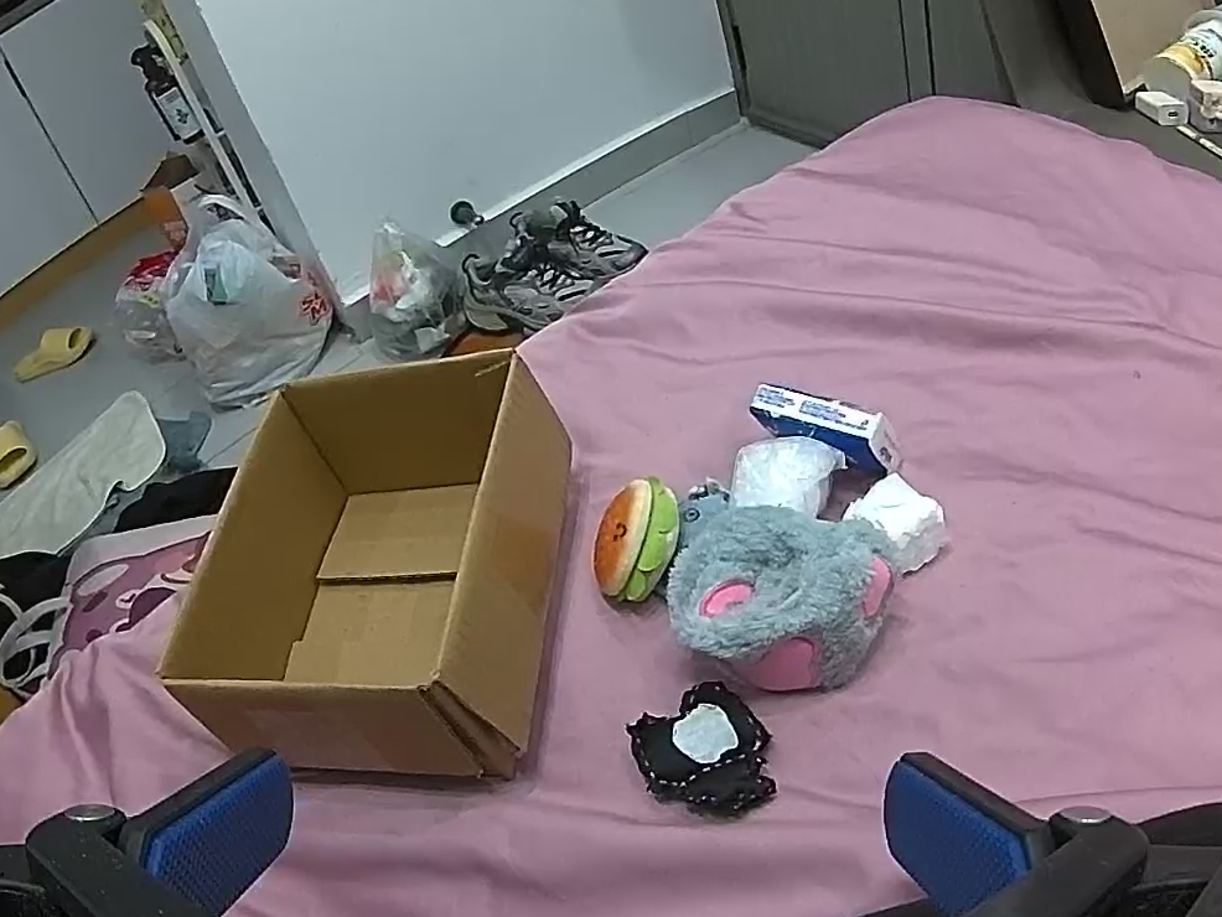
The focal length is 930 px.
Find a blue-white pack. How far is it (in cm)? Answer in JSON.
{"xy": [828, 421], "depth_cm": 43.8}
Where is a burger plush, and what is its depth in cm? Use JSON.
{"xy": [638, 544], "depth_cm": 43.0}
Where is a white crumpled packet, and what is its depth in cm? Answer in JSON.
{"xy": [902, 519], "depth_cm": 40.7}
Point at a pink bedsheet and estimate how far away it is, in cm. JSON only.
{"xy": [1117, 409], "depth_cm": 43.6}
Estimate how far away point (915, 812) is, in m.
0.12
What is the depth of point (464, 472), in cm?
52.9
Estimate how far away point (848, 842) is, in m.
0.33
